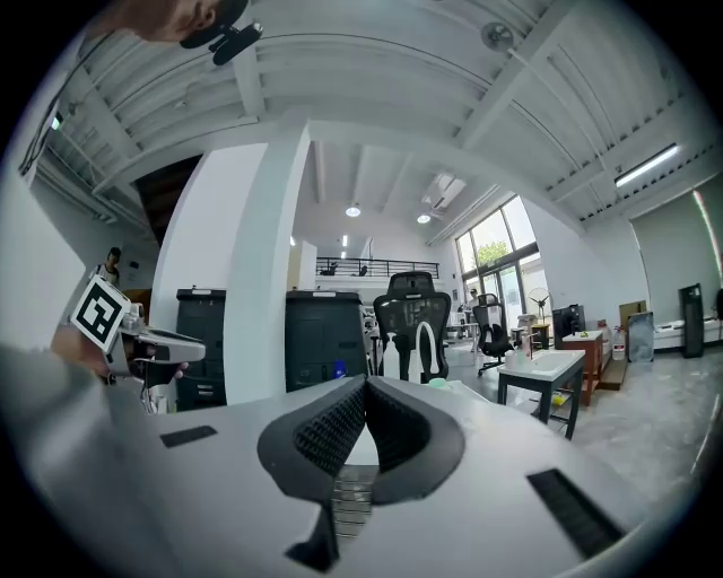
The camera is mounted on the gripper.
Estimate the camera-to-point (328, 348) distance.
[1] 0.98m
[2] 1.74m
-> [1]
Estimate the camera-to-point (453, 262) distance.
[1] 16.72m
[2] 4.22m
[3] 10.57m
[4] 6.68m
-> [4]
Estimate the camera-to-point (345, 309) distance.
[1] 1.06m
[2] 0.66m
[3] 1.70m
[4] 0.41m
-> [1]
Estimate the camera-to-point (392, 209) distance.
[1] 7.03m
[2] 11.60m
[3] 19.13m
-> [1]
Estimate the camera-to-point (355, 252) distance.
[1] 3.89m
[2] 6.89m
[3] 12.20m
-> [2]
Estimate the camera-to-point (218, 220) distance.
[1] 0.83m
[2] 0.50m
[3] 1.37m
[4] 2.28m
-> [3]
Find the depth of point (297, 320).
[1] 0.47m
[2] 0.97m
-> [2]
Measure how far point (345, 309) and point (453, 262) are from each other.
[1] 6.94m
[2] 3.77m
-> [1]
